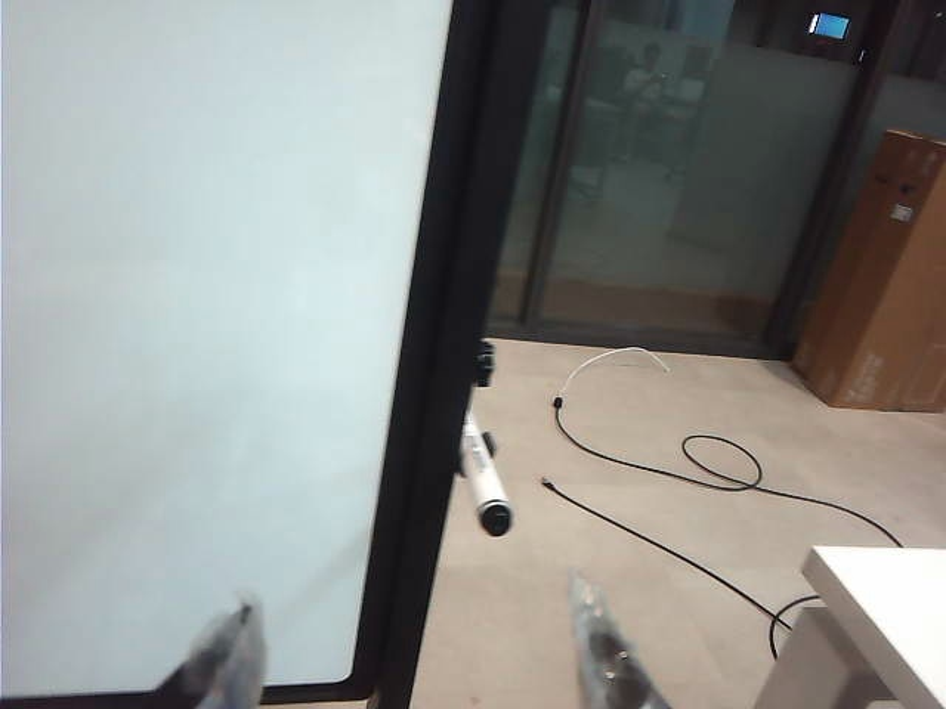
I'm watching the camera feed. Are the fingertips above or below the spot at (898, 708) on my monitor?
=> above
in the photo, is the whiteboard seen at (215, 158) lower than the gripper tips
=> no
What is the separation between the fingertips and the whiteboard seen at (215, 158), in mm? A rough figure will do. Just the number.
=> 227
